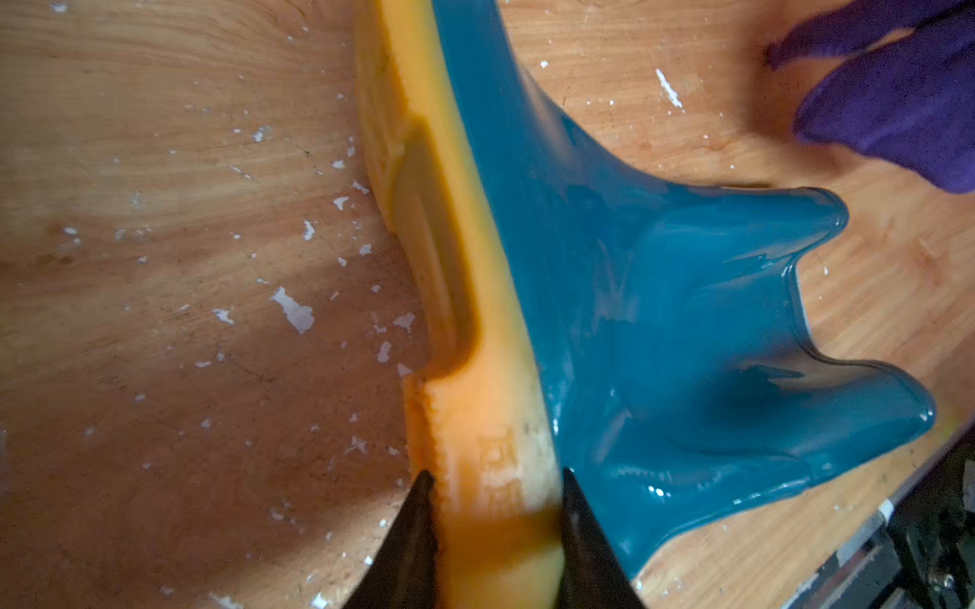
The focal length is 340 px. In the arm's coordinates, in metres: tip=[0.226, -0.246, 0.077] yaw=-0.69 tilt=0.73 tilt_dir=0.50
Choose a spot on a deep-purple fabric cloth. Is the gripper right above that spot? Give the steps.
Deep-purple fabric cloth: pixel (891, 104)
Where the gripper would land: (493, 487)
Gap right in the picture ≈ 0.236 m
Gap up in the picture ≈ 0.166 m
Picture right, in the arm's axes = (cos(yaw), sin(yaw)) = (cos(-0.69), sin(-0.69)) = (0.771, -0.637)
Picture up, in the arm's axes = (-sin(yaw), cos(yaw)) = (0.637, 0.771)
Move = gap right × picture right + gap up × picture up = 0.236 × (0.771, -0.637) + 0.166 × (0.637, 0.771) = (0.288, -0.022) m
New position = tip + move = (0.226, -0.246) + (0.288, -0.022) = (0.514, -0.268) m
Distance to move = √(0.288² + (-0.022)²) = 0.289 m
Lined up (within 0.02 m)? 0.289 ≥ 0.02, so no
